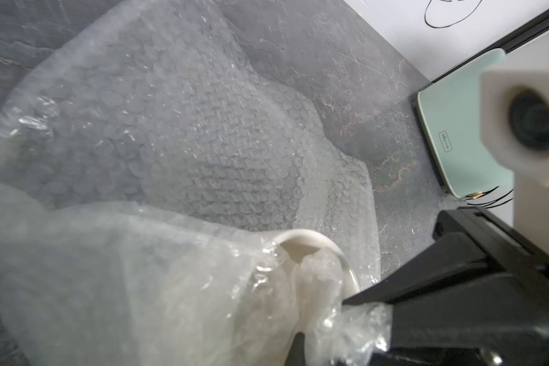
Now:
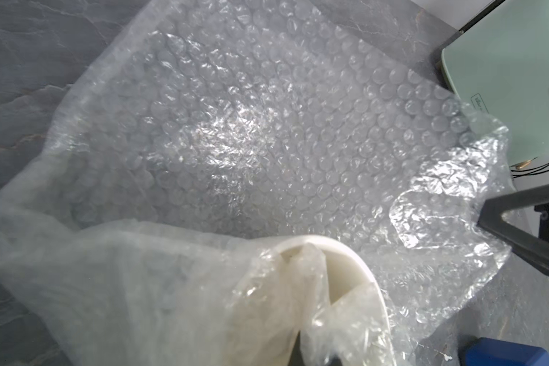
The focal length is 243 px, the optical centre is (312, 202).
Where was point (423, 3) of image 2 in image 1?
[405, 54]
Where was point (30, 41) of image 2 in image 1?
[112, 5]
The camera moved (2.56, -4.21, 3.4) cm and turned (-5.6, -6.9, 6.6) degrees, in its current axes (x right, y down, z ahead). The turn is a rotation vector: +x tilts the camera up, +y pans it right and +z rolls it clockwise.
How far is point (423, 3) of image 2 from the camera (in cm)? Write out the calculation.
In image 1: (405, 54)
Lens distortion: small, but non-square pixels can throw off triangulation
Depth by eye ≈ 46.7 cm
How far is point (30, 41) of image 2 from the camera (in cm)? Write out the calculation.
In image 1: (112, 5)
Lens distortion: small, but non-square pixels can throw off triangulation
Depth by eye ≈ 13.2 cm
